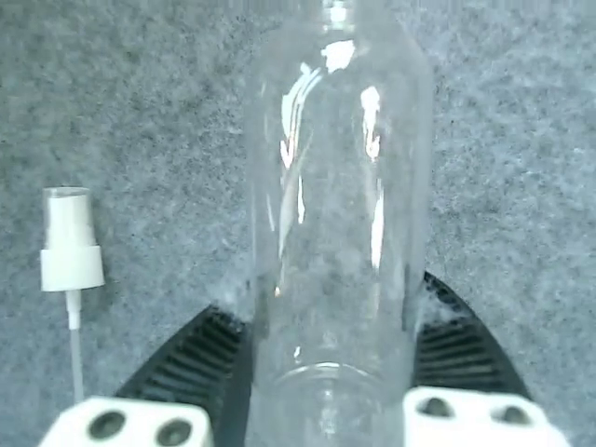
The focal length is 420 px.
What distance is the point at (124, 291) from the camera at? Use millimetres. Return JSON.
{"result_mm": 184}

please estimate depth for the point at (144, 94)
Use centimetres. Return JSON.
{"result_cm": 17.5}

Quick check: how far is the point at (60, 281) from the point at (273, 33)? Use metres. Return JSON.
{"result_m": 0.128}

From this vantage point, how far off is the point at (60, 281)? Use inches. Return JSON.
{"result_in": 6.4}

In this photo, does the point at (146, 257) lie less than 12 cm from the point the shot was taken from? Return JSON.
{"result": false}

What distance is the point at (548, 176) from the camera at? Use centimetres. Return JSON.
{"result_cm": 16.6}

